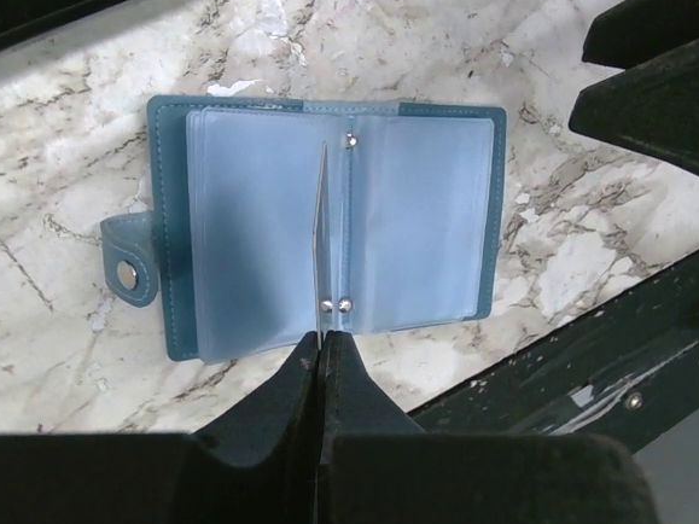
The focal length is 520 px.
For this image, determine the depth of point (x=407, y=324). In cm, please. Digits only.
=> 24.9
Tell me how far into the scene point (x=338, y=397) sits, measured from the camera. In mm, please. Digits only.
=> 93
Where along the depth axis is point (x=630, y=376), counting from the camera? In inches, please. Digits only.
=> 13.3
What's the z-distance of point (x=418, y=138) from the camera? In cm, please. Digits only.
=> 22.9
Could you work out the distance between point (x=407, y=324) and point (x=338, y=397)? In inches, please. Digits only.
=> 6.2
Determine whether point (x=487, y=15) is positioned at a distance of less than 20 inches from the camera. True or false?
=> True
